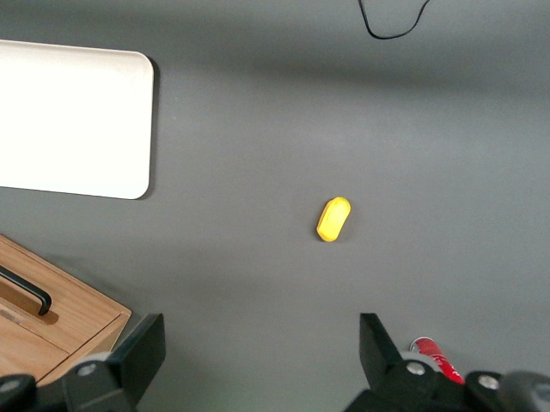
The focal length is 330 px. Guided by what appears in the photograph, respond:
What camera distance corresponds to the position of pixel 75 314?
55.4 centimetres

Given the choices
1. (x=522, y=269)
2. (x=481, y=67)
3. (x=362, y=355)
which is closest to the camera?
(x=362, y=355)

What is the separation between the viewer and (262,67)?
23.09 inches

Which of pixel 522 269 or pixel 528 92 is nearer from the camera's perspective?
pixel 528 92

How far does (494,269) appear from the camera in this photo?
0.630 meters

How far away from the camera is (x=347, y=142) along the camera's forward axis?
602mm

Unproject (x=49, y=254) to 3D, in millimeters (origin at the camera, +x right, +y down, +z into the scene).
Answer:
(-446, 93, 638)

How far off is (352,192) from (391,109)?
164 millimetres

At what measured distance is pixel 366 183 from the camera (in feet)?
2.005

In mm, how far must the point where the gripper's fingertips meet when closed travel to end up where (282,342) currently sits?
545

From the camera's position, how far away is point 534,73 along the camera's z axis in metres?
0.582

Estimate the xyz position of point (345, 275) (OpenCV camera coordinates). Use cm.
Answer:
(12.7, 13.4, 63.6)

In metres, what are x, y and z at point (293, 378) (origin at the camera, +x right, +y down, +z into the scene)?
(0.029, 0.349, 0.665)

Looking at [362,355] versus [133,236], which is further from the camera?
[133,236]

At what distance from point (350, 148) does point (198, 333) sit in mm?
464

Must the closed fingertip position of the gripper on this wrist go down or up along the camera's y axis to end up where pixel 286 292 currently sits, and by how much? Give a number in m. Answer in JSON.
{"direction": "down", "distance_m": 0.113}

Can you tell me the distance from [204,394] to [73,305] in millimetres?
312

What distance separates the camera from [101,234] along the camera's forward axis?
63.1 centimetres

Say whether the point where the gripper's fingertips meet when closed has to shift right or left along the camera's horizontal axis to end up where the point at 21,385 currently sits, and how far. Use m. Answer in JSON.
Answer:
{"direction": "left", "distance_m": 0.064}

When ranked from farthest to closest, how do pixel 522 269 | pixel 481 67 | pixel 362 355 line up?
pixel 522 269, pixel 481 67, pixel 362 355

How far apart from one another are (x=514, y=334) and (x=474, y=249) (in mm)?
195

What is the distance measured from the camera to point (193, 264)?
0.636 meters

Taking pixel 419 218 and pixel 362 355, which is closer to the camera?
pixel 362 355

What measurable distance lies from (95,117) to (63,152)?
0.091m

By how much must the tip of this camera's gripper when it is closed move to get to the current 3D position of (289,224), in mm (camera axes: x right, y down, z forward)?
(29, -20, 468)

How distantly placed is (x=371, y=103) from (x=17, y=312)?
66.9cm

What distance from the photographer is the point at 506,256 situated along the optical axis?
626 millimetres
